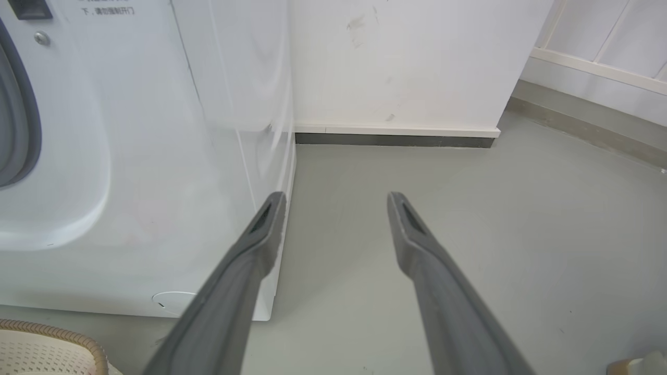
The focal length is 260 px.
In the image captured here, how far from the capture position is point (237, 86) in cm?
25.4

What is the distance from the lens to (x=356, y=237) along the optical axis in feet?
2.04

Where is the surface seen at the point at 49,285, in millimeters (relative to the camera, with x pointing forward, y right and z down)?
(357, -423, 151)

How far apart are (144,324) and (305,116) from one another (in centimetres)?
68.9

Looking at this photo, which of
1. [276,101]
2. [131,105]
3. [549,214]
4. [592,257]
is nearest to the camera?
[131,105]

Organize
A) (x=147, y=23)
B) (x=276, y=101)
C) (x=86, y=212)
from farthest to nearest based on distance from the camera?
(x=276, y=101), (x=86, y=212), (x=147, y=23)

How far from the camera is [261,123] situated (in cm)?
35.5

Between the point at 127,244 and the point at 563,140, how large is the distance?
137.3 cm

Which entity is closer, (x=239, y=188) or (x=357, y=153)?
(x=239, y=188)

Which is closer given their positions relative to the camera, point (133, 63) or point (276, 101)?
point (133, 63)

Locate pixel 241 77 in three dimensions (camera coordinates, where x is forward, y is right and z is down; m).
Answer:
(0.267, -0.096, -0.113)

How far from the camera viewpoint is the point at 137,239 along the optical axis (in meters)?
0.28

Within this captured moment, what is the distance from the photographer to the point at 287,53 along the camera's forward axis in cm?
61.8

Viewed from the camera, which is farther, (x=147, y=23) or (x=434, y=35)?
(x=434, y=35)

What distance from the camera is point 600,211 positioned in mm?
709

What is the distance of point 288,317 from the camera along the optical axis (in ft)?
1.56

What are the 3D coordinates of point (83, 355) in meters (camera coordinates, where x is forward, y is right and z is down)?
(0.300, -0.313, 0.215)

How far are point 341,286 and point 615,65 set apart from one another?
1.42m

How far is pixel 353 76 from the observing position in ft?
2.54

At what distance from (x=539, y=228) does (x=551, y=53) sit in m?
0.94

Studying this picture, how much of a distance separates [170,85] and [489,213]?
0.76m

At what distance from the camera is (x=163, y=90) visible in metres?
0.17

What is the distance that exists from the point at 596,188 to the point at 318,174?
0.89 meters
